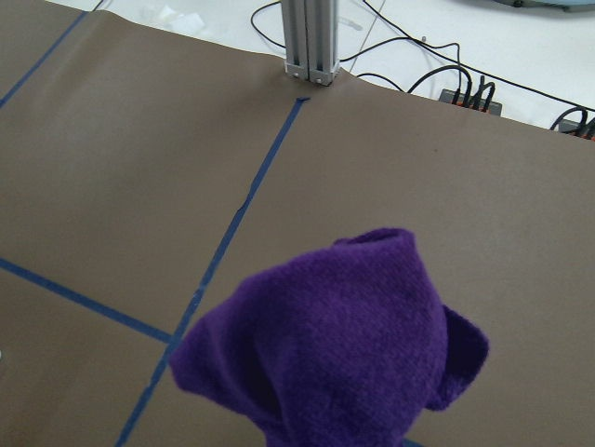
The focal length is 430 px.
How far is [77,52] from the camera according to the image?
64.5 cm

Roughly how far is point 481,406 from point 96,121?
0.565 meters

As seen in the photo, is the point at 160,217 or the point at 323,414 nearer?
the point at 323,414

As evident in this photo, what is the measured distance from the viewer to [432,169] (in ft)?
1.667

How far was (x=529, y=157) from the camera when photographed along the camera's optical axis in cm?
50.8

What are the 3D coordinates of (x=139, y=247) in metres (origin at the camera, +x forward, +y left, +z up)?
(0.486, 0.179, -0.028)

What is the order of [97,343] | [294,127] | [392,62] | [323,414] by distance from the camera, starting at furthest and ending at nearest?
[392,62]
[294,127]
[97,343]
[323,414]

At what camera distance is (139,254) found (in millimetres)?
481

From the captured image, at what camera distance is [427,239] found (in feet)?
1.533

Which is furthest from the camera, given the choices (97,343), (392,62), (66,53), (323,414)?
(392,62)

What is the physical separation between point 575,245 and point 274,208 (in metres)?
0.327

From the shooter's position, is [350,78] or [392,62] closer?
[350,78]

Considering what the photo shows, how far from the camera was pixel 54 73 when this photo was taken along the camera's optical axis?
0.628m

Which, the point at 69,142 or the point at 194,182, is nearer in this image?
the point at 194,182

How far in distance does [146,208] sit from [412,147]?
328 millimetres

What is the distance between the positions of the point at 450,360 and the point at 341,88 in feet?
1.600

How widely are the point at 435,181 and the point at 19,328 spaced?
482 millimetres

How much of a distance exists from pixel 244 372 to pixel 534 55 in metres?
0.794

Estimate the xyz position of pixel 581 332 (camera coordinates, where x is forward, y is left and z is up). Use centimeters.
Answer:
(41.2, -27.2, -10.7)

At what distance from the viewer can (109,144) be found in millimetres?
558

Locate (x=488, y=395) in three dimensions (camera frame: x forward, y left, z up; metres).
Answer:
(0.392, -0.173, -0.158)

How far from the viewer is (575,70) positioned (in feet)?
2.300

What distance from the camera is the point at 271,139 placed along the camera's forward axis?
1.787 ft
